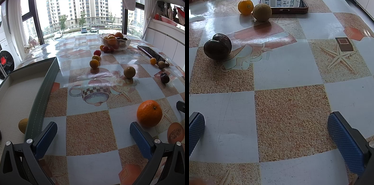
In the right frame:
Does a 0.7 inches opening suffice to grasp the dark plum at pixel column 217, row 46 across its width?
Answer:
no
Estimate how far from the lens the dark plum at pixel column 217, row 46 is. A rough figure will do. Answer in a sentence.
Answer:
The photo places the dark plum at pixel column 217, row 46 at a depth of 5 inches.
